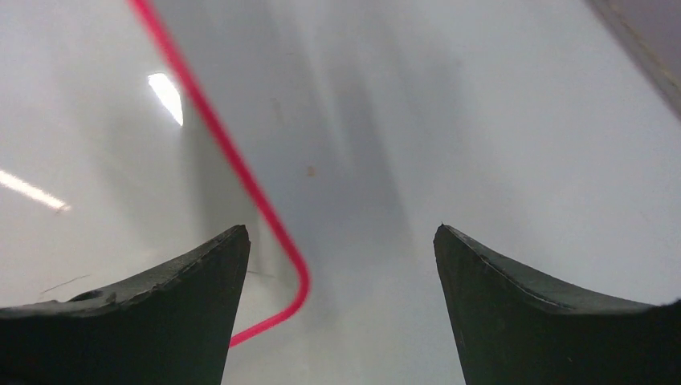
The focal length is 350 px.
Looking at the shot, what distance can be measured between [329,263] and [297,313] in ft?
0.114

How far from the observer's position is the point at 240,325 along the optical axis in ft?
0.681

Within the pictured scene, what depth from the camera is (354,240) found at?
0.217 meters

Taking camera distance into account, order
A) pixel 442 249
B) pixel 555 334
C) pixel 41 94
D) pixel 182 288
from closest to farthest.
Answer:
pixel 555 334 → pixel 182 288 → pixel 442 249 → pixel 41 94

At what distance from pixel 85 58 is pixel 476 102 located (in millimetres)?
342

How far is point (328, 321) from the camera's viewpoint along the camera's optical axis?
20.2 cm

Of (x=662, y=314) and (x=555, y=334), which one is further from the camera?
(x=555, y=334)

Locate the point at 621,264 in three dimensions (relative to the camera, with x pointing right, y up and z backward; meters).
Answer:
(0.156, -0.040, -0.192)

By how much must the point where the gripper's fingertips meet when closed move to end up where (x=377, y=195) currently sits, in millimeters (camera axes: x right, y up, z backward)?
(23, 16, -75)

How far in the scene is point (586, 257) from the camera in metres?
0.195

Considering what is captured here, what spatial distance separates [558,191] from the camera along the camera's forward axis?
209 mm

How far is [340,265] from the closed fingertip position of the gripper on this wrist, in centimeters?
6.8

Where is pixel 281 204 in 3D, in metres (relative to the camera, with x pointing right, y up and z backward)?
(-0.042, -0.008, -0.232)

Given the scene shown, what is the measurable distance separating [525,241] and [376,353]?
0.355ft

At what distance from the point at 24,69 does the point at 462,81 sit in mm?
391

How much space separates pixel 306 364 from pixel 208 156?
6.26 inches

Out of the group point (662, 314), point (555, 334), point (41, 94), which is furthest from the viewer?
point (41, 94)

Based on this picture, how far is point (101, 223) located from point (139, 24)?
19.3 cm

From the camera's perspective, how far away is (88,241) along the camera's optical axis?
243 mm

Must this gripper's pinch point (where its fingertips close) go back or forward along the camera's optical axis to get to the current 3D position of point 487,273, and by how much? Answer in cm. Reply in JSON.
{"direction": "back", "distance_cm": 5.5}

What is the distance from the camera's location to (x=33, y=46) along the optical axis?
0.329 meters

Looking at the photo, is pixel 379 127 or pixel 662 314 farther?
pixel 379 127

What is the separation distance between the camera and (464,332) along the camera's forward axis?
0.113 metres

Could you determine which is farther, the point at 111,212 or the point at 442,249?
the point at 111,212

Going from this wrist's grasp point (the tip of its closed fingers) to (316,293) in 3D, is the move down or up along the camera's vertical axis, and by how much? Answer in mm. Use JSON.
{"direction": "down", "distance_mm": 43}

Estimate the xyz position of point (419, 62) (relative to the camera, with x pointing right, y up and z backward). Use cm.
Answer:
(5.6, 9.8, -25.6)

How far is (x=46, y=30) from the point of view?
1.098 ft
